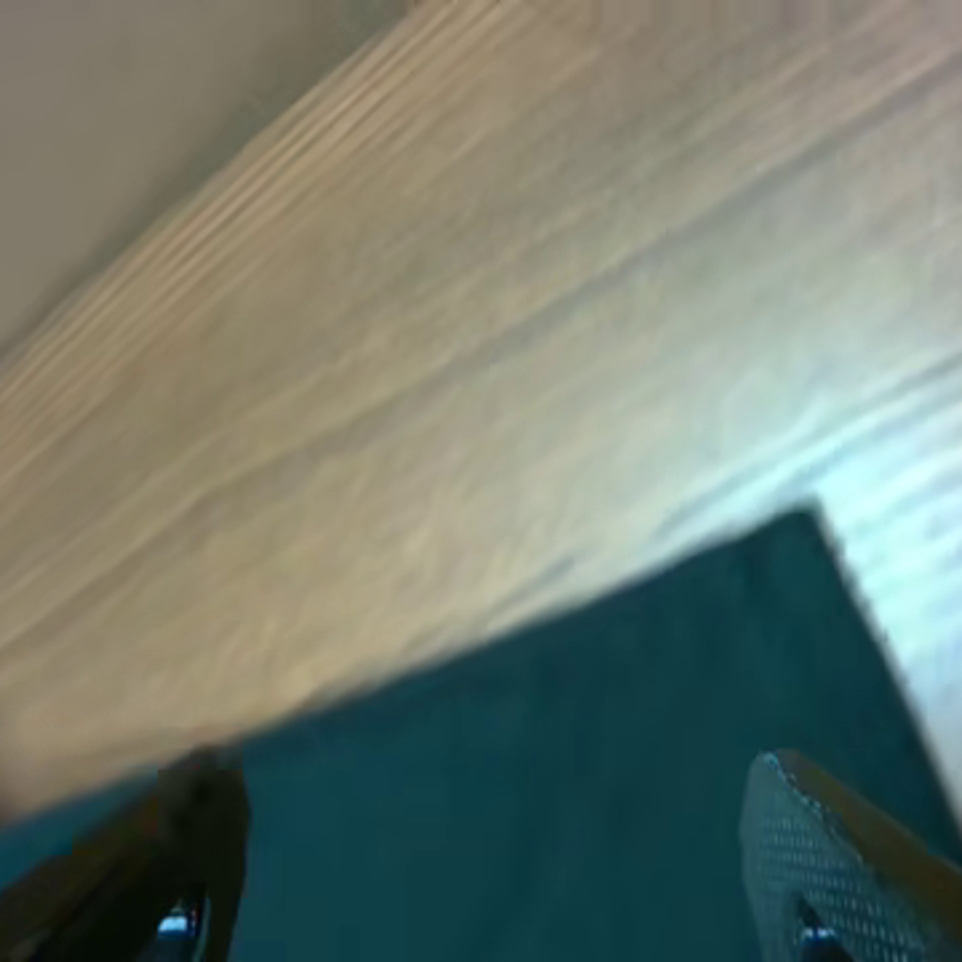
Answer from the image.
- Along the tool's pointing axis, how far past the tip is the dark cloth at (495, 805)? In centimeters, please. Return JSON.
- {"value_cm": 15.0}
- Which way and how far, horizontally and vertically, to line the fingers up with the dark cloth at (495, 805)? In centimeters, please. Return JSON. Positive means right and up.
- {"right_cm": 0.0, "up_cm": -15.3}
